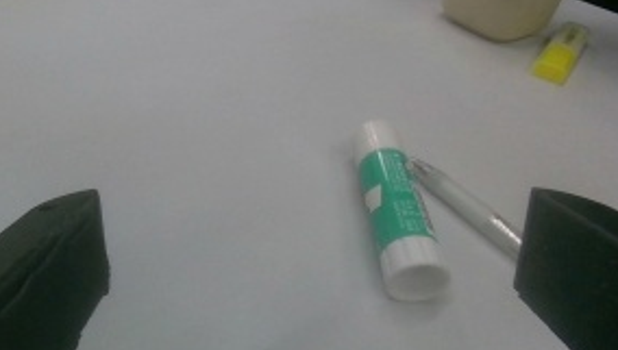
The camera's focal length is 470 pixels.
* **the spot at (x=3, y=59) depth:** 28.1 centimeters
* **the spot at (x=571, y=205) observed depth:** 8.7 centimeters
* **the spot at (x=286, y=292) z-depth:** 19.1 centimeters
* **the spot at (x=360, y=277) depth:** 20.3 centimeters
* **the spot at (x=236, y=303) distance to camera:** 18.2 centimeters
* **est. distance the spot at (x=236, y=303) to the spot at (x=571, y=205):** 12.9 centimeters
